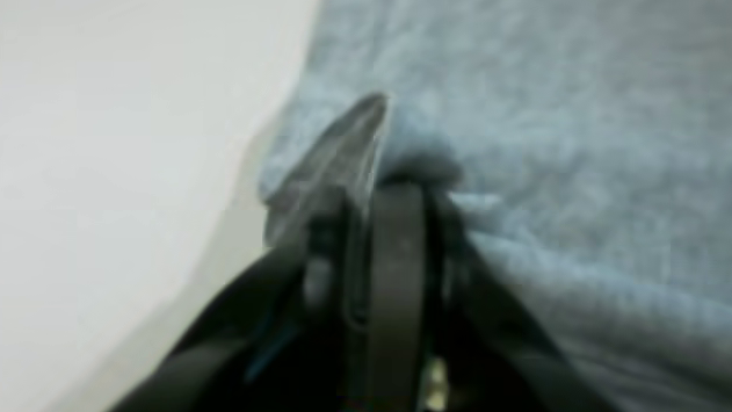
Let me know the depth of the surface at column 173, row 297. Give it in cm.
15.5 cm
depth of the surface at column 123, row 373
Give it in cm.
14.7 cm
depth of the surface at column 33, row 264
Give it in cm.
15.1 cm
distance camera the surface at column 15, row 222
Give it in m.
0.153 m
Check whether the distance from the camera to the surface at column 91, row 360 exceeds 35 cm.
no
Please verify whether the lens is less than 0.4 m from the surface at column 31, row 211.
yes
